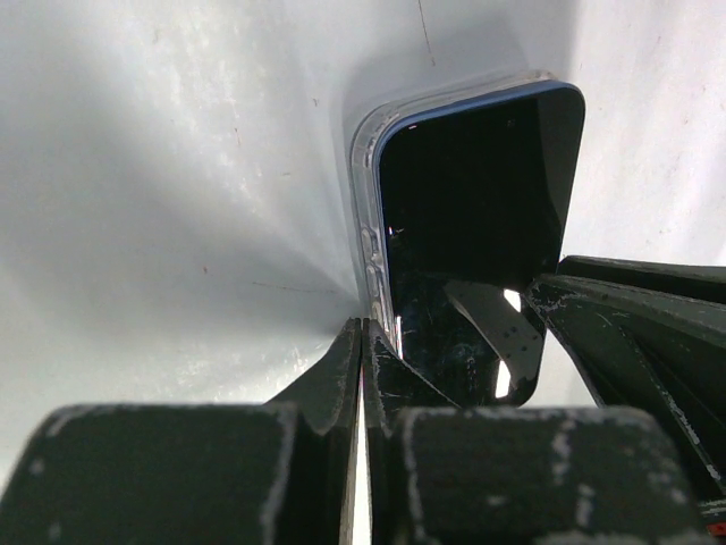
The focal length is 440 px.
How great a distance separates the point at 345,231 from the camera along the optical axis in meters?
0.13

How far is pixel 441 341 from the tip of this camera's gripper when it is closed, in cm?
2.8

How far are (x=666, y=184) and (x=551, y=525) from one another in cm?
23.9

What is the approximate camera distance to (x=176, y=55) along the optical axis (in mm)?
89

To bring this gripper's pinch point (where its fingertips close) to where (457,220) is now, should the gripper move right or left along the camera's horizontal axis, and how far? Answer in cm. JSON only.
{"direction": "right", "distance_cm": 2.8}

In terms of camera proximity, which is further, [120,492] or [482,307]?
[482,307]

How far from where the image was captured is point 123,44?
0.08 m

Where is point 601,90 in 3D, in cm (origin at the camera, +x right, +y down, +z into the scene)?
(8.6, -6.8, 16.0)

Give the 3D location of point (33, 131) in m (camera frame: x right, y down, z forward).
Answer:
(-0.063, -0.027, 0.082)

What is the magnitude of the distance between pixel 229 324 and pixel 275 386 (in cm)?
3.0

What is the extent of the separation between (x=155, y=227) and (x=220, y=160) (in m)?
0.02

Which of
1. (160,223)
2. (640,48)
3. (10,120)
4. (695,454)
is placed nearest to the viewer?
(10,120)

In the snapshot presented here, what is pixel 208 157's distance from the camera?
0.10m

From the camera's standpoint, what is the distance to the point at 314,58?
0.10m

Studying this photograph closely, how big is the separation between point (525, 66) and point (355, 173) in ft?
0.22

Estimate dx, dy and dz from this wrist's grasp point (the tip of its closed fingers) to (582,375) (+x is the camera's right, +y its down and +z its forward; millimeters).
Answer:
(77, 17, 4)

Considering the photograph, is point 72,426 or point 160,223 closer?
point 72,426

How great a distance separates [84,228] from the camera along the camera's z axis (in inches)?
3.69

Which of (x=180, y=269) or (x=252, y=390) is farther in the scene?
(x=252, y=390)

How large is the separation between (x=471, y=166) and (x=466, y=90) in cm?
2.3

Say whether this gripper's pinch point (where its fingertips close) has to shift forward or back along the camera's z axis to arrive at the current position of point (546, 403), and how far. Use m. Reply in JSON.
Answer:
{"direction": "forward", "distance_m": 0.106}

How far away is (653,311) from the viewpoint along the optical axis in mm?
124

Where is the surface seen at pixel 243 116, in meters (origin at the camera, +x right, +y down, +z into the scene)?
(-0.029, -0.036, 0.101)

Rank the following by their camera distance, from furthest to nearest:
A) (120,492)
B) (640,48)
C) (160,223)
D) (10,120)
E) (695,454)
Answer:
(640,48) → (695,454) → (160,223) → (10,120) → (120,492)

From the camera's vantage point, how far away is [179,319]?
0.11 metres

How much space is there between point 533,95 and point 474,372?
98mm

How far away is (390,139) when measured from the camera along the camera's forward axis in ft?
0.36
